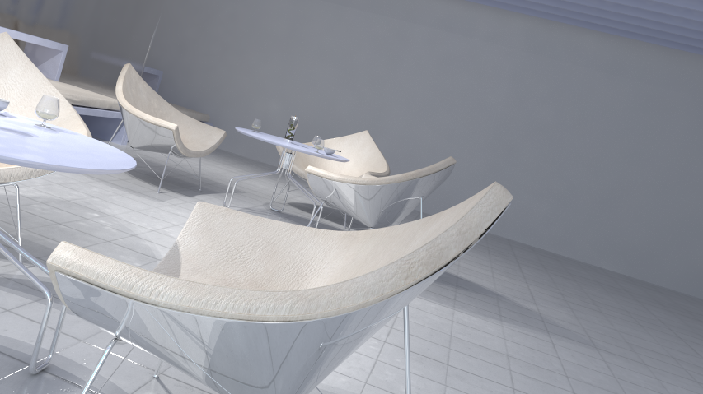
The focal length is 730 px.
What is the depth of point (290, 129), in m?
5.067
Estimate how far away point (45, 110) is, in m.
2.095
